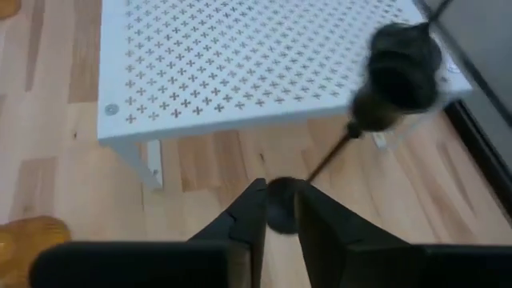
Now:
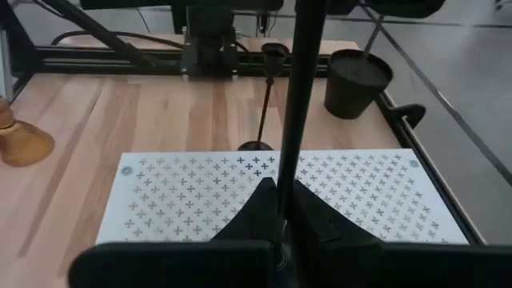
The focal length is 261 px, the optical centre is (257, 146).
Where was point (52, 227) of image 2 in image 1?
[49, 69]
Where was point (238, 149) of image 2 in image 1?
out of view
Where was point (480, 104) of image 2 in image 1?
out of view
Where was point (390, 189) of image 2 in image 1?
out of view
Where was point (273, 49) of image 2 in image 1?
out of view
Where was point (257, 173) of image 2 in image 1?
out of view
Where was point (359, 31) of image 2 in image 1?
out of view
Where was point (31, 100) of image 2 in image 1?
out of view
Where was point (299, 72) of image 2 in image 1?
moved
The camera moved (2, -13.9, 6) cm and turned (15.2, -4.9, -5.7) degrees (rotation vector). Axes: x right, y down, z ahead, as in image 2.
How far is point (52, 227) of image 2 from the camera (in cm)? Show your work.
Same point in image 1: (49, 69)
Lens distortion: small
Without the rotation = (49, 69) rotated by (-15.2, 4.9, 5.7) degrees = (96, 126)
Disparity in y = 126 - 227 = -101 px
Pixels from centre = 126 - 146 = -20 px
Depth = (focal length * move down - pixels from centre * move ahead) / disparity = (261 * (-13.9) - (-20) * 6) / (-101) = (-3627.9 - (-120)) / (-101) = -3507.9 / (-101) = 34.7 cm
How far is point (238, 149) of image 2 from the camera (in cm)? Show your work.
Same point in image 1: out of view, so can't triangulate
Estimated depth ≈ 45.0 cm
